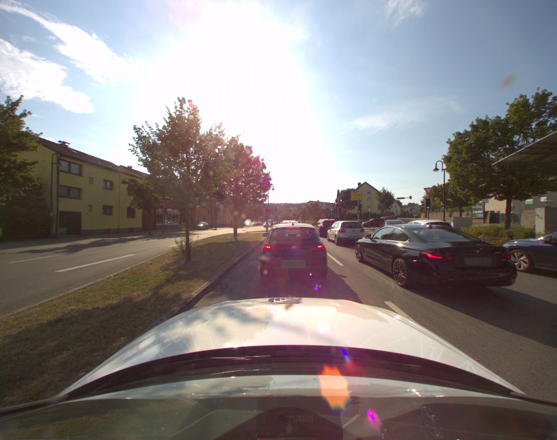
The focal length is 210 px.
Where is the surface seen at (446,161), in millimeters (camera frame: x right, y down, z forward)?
(11915, -4155, 15175)

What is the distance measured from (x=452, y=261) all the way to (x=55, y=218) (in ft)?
85.1

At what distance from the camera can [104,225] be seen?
73.4 feet

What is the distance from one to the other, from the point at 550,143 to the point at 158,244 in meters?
21.2

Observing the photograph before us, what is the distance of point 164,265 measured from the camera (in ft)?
21.7

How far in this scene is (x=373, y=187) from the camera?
223ft

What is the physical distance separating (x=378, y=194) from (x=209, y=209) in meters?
45.8

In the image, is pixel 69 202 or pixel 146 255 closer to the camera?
pixel 146 255

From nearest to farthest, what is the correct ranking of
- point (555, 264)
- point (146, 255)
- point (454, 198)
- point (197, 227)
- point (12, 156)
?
1. point (555, 264)
2. point (146, 255)
3. point (12, 156)
4. point (454, 198)
5. point (197, 227)

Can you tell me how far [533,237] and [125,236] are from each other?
28.0 m

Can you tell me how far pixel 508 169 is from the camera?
41.0 feet

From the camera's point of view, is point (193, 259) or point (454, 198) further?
point (454, 198)

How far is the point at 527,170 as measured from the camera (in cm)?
1164

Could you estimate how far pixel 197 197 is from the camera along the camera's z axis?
782 cm

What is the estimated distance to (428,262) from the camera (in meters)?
3.93

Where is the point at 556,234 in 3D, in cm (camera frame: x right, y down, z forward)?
(684, 39, 520)

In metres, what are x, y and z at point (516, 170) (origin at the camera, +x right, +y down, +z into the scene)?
(14.49, -2.95, 12.93)

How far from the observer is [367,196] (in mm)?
68256

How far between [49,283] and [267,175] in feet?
44.2

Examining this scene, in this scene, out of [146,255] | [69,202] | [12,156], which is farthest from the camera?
[69,202]

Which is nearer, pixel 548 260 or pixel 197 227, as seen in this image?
pixel 548 260

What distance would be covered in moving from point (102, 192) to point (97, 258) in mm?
18062

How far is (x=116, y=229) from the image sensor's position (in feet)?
78.4
